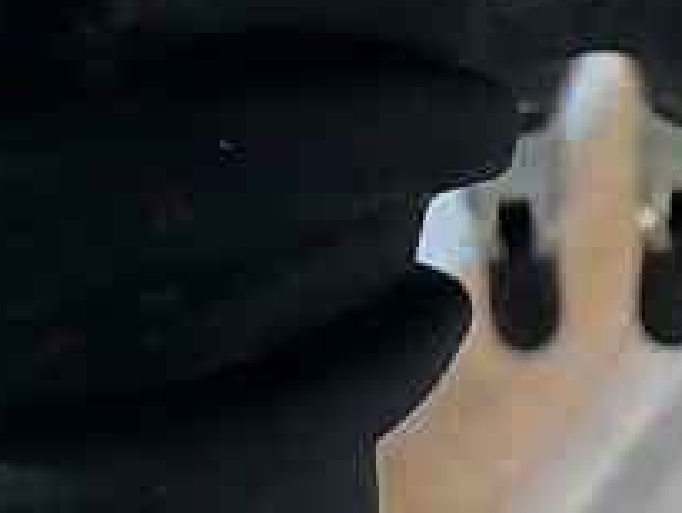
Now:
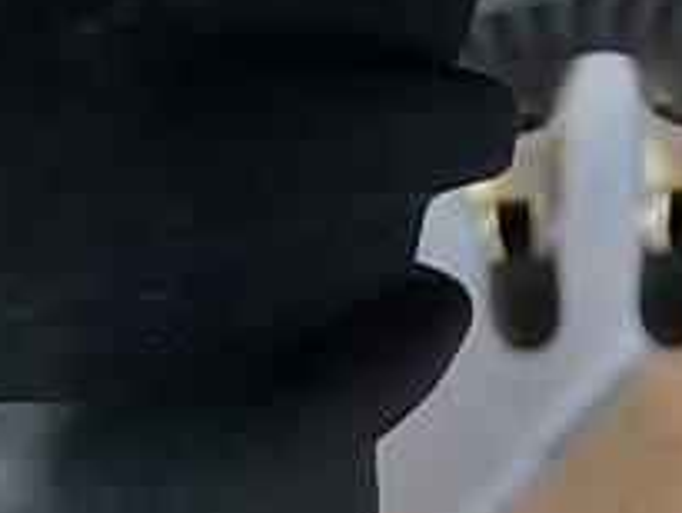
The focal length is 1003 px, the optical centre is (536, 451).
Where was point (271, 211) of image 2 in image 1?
on the gripper
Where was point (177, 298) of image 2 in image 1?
on the gripper
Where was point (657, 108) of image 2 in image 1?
on the gripper
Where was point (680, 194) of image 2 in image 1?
on the gripper
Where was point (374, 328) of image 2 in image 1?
on the gripper
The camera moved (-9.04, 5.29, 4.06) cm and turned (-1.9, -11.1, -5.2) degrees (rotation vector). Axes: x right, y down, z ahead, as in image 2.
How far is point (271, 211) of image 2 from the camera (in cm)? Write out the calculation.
In image 1: it moves with the camera, so can't triangulate
Depth ≈ 5.6 cm
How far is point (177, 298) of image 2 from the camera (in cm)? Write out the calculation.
In image 1: it moves with the camera, so can't triangulate
Depth ≈ 5.5 cm
